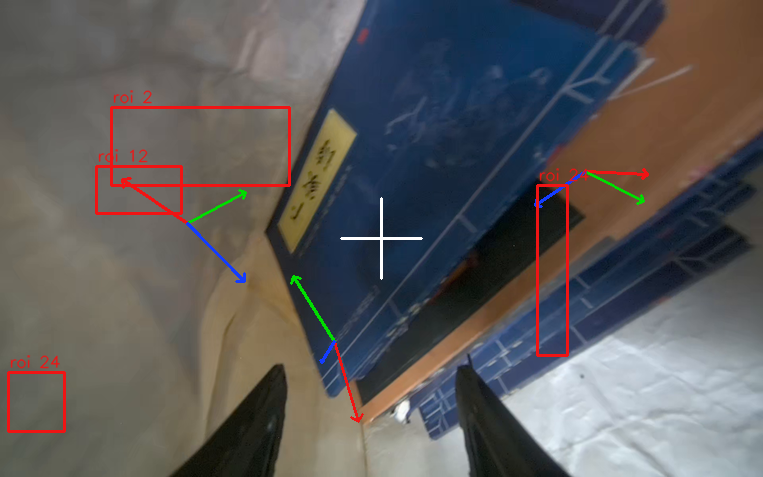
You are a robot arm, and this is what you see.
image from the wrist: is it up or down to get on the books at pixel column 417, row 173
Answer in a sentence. In image space, the end effector points at the books at pixel column 417, row 173 after moving up.
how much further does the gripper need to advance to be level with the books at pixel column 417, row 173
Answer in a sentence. Along where the gripper points, the separation between its tips and the books at pixel column 417, row 173 is 55 millimeters.
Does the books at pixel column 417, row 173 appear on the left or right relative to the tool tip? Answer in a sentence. For alignment with the books at pixel column 417, row 173, the direction of travel is right.
